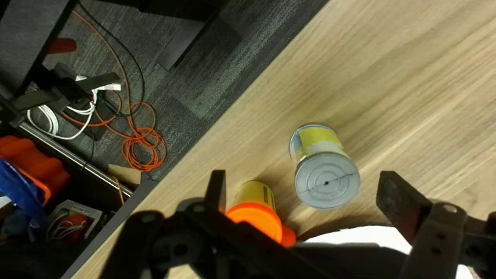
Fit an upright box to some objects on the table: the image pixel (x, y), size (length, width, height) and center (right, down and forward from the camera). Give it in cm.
metal tin can: [326, 177]; [4.6, 4.3, 6.6]; [5.8, 1.7, 22.7] cm

